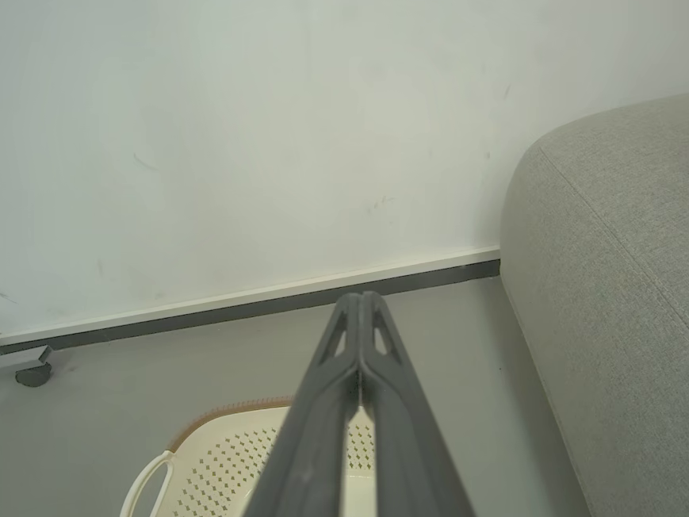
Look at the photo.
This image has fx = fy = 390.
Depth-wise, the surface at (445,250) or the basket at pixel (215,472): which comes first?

the basket at pixel (215,472)

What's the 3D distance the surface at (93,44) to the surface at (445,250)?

0.639 m

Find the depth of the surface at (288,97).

0.616 m

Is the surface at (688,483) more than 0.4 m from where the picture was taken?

no

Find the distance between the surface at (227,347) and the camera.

0.816 m

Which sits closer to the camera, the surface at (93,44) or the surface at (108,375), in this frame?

the surface at (93,44)

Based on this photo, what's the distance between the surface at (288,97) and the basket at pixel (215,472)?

0.550 m

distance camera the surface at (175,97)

0.629 m

